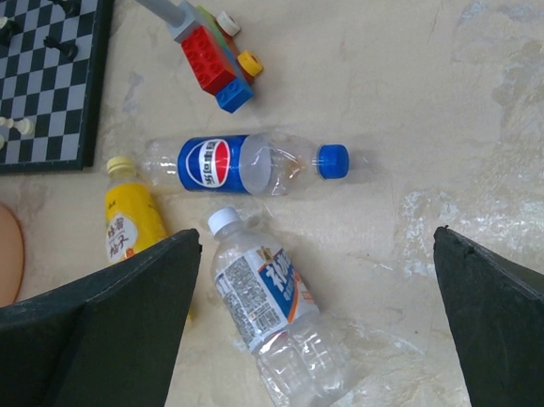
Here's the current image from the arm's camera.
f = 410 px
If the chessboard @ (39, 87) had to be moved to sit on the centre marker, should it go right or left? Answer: Right
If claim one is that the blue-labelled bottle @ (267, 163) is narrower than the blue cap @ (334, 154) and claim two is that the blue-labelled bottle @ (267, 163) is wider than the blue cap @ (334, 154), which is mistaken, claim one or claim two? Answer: Claim one
